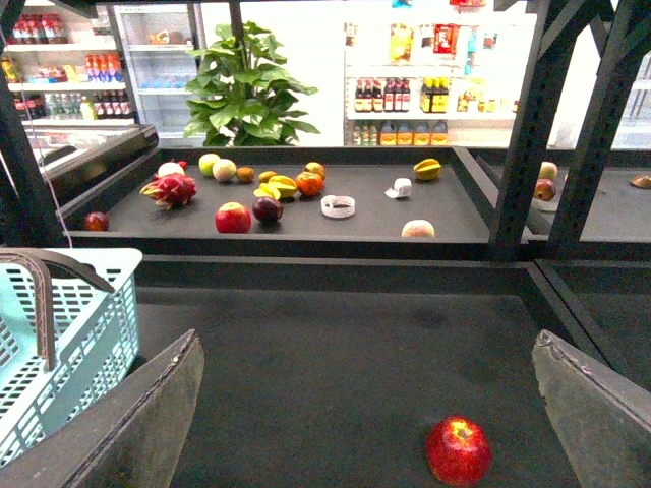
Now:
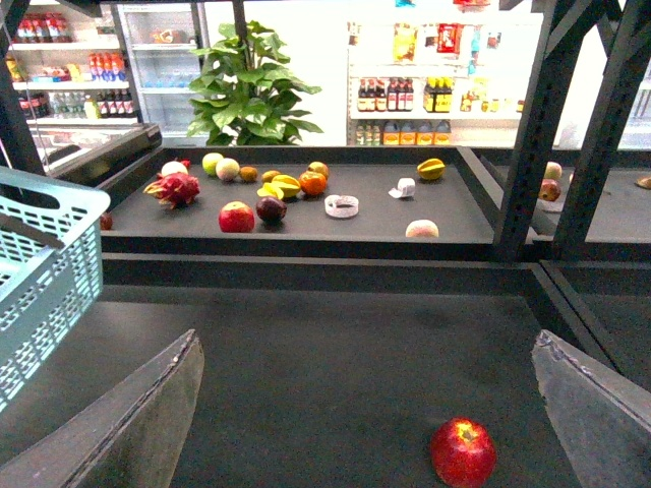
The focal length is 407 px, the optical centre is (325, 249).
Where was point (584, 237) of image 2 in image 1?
[578, 236]
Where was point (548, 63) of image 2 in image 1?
[542, 63]
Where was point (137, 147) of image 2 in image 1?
[134, 148]
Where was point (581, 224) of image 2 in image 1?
[575, 223]
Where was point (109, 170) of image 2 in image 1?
[105, 171]
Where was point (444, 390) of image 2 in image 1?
[439, 389]
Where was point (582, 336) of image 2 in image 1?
[577, 334]
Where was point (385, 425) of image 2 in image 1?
[380, 424]
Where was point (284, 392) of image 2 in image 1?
[280, 392]
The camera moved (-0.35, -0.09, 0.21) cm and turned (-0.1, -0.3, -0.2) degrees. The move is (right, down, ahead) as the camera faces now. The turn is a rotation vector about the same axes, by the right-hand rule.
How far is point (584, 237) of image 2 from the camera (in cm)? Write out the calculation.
Match in image 1: (578, 236)
Lens distortion: small
Corrected for the turn = (578, 236) rotated by (0.1, 0.3, 0.2) degrees = (581, 236)
Parallax in x = 581 - 584 = -3 px, too small to triangulate
Depth by eye ≈ 82.9 cm
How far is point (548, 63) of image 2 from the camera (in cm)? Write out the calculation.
Match in image 1: (542, 63)
Lens distortion: small
Corrected for the turn = (542, 63) rotated by (0.1, 0.3, 0.2) degrees = (546, 62)
Parallax in x = 546 - 548 = -2 px, too small to triangulate
Depth by eye ≈ 65.3 cm
